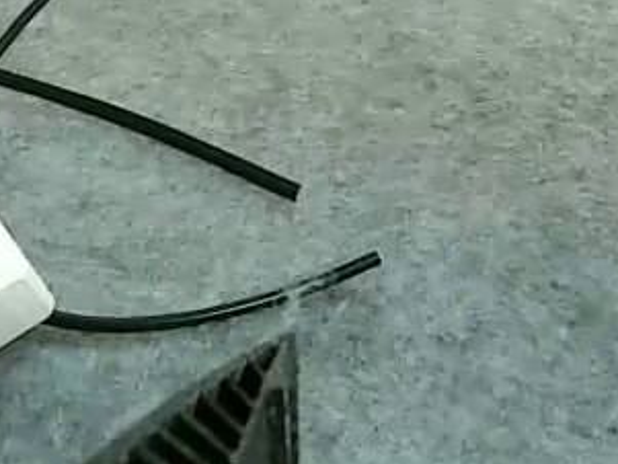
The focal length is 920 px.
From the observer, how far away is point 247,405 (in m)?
0.118

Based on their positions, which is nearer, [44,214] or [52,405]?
[52,405]

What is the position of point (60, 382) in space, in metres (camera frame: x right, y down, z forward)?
(-0.055, 0.034, 0.210)

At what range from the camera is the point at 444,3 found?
31.1 cm

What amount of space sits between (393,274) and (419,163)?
0.135ft

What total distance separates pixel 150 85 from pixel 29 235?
0.063 m

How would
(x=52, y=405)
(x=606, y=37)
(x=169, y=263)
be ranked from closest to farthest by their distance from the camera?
1. (x=52, y=405)
2. (x=169, y=263)
3. (x=606, y=37)

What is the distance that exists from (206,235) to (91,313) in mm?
35

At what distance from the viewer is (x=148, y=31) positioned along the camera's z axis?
291 mm

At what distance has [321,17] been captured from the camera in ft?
0.988

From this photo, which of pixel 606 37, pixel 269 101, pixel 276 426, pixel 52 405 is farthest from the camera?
pixel 606 37

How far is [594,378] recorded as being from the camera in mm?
218

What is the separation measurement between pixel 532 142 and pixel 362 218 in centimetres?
6.1

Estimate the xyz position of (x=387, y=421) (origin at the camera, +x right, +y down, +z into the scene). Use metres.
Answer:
(0.018, 0.043, 0.207)

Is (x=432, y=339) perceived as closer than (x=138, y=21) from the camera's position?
Yes

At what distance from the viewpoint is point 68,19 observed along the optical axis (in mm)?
293

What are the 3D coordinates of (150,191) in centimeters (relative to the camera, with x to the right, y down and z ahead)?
(-4.2, -1.1, 24.7)

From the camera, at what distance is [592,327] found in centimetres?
22.7

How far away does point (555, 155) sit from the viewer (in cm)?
26.6

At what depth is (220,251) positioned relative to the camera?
23.6cm

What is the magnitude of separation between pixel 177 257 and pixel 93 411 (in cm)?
4.5

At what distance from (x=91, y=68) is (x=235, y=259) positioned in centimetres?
8.5

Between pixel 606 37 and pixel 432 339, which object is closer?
pixel 432 339
